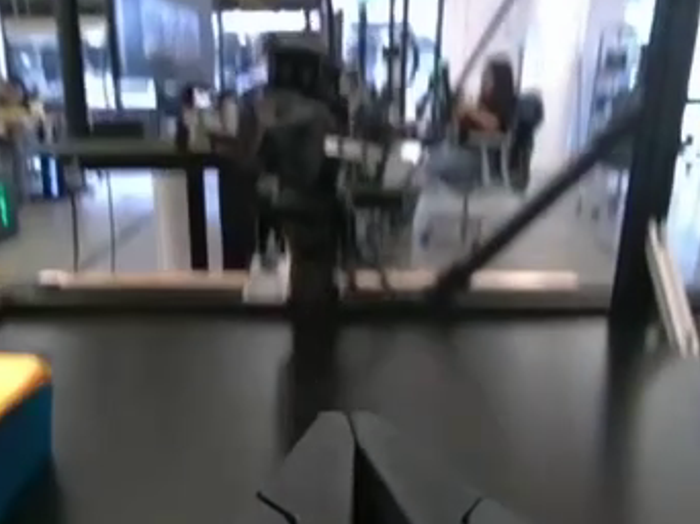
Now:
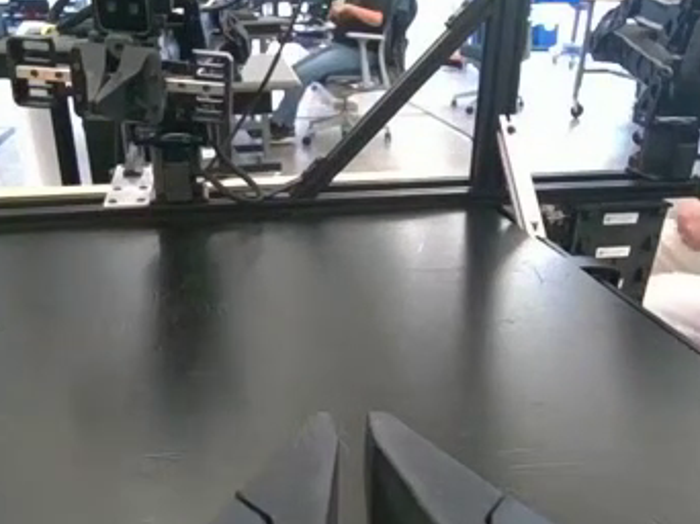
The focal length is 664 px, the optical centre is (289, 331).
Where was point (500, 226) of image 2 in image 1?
[647, 339]
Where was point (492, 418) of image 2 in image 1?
out of view
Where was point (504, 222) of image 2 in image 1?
[652, 334]
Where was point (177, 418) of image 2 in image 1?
hidden
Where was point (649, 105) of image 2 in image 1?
out of view
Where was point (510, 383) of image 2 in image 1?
[670, 514]
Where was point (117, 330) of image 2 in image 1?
[252, 420]
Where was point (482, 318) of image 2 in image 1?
[632, 437]
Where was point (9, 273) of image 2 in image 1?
[151, 355]
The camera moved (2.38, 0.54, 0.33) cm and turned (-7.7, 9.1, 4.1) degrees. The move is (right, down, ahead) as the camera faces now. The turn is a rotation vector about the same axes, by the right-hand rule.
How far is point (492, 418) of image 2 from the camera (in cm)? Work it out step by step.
Same point in image 1: out of view, so can't triangulate
Depth ≈ 41.0 cm
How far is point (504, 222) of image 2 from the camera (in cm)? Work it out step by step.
Same point in image 1: (652, 334)
Lens distortion: small
With the camera's turn undone = (652, 334) rotated by (7.7, -9.1, -4.1) degrees = (524, 226)
Parallax in x = 524 − 504 = 20 px
Pixels from centre = 524 − 289 = 235 px
Depth = (focal length × move right − pixels from centre × move ahead) ÷ parallax = (664 × 2.38 − 235 × 0.33) ÷ 20 = (1580.32 − 77.55) ÷ 20 = 1502.77 ÷ 20 = 75.1 cm
